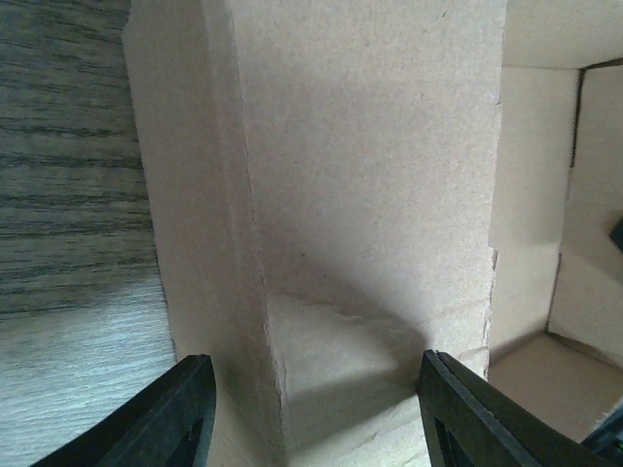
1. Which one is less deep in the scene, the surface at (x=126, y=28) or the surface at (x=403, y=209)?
the surface at (x=403, y=209)
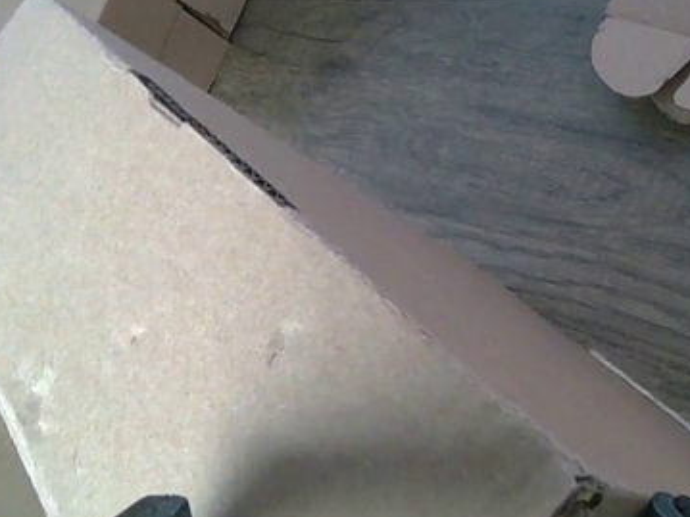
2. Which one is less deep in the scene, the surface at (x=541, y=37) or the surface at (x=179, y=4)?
the surface at (x=541, y=37)
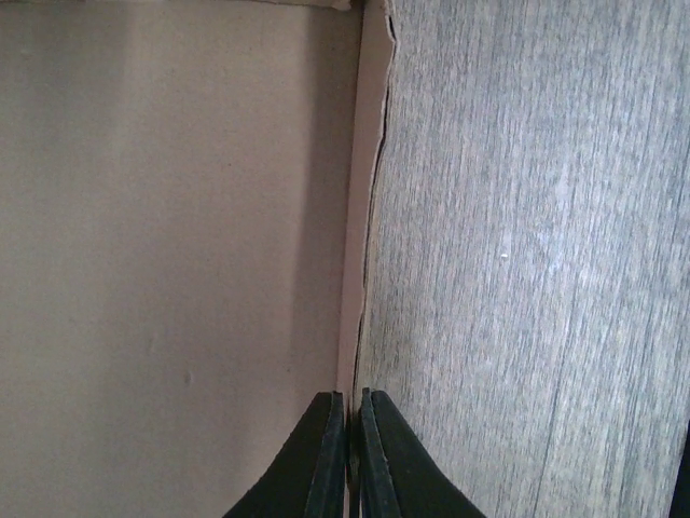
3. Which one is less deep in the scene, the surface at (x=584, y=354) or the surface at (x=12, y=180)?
the surface at (x=584, y=354)
